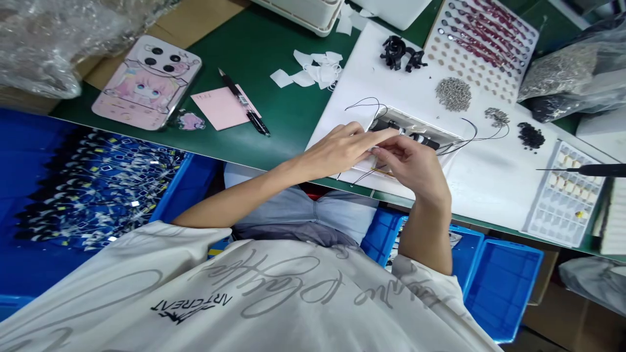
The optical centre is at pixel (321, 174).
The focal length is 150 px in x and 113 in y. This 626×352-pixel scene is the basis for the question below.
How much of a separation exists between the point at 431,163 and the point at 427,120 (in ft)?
0.612

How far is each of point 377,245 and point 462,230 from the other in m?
0.346

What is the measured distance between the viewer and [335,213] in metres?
0.493

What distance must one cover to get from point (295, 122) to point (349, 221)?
1.359 ft

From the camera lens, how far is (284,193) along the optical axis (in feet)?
1.502

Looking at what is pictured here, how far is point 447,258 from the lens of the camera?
10.19 inches

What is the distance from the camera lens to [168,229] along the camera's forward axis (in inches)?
8.44

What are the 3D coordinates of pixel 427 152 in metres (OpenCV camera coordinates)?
(0.141, -0.038, 0.203)

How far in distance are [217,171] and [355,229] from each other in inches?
21.14

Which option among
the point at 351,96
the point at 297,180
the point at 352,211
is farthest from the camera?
the point at 352,211

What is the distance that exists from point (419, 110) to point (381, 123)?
0.120 metres

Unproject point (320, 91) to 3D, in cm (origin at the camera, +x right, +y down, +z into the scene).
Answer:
(0.0, -19.8, 27.8)

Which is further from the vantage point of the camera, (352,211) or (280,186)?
(352,211)

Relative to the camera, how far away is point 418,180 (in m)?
0.209

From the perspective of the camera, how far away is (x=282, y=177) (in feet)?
0.740

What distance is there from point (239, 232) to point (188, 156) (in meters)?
0.273

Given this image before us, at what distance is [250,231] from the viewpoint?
375 millimetres

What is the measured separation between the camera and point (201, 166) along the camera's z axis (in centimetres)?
43.0

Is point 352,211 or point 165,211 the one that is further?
point 352,211

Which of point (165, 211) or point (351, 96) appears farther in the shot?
point (165, 211)

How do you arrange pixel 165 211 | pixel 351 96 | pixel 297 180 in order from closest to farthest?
pixel 297 180
pixel 351 96
pixel 165 211

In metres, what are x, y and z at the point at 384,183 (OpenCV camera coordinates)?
(0.134, 0.026, 0.326)

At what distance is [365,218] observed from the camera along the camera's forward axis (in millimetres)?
533
